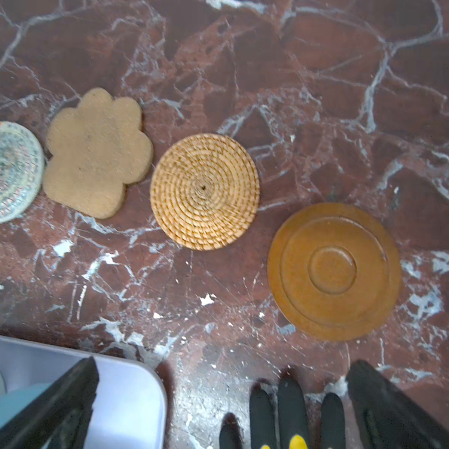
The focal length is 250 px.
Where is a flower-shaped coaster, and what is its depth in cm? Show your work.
Location: (99, 147)
Endpoints: (75, 208), (119, 98)
Apparent span = sqrt((119 - 75)^2 + (208 - 98)^2) = 118 px
True span: about 11.5 cm
Depth = focal length * true span / apparent span = 250 * 11.5 / 118 = 24.4 cm
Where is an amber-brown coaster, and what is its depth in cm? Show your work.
Location: (334, 259)
Endpoints: (275, 300), (393, 241)
Apparent span = sqrt((393 - 275)^2 + (300 - 241)^2) = 132 px
True span: about 10.9 cm
Depth = focal length * true span / apparent span = 250 * 10.9 / 132 = 20.6 cm
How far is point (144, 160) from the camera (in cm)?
25.3
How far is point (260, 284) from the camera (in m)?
0.233
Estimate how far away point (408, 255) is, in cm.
22.1
